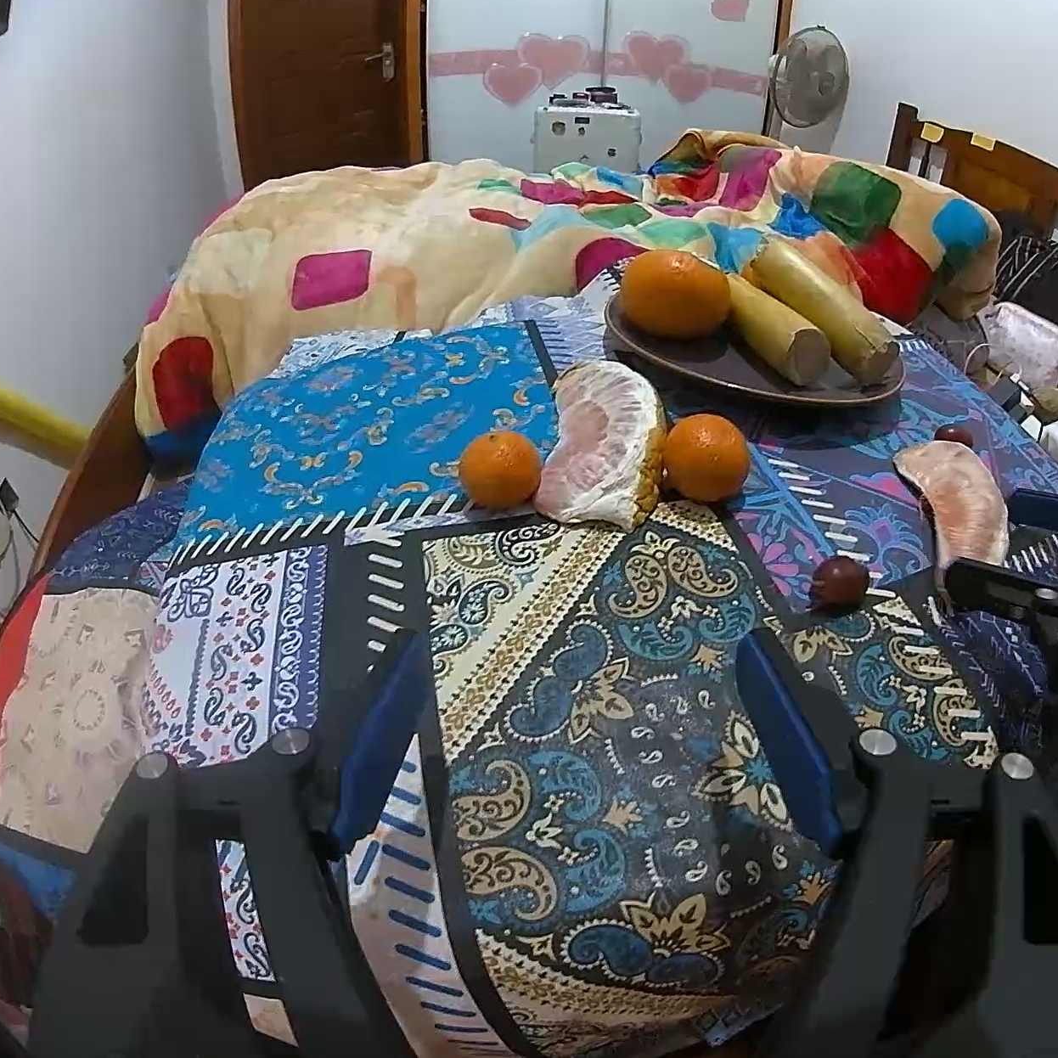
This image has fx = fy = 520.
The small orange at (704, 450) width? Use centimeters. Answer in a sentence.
A gripper closing on the small orange at (704, 450) needs an opening of about 3.5 cm.
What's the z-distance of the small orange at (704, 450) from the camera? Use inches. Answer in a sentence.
The small orange at (704, 450) is at a depth of 7.9 in.
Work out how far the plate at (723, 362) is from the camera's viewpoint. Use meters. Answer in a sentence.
Relative to the camera, the plate at (723, 362) sits at a depth of 0.293 m.
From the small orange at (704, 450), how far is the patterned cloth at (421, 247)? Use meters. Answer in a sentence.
The actual distance between the small orange at (704, 450) and the patterned cloth at (421, 247) is close to 0.460 m.
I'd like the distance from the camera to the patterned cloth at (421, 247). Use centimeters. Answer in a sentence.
The camera is separated from the patterned cloth at (421, 247) by 50.6 cm.
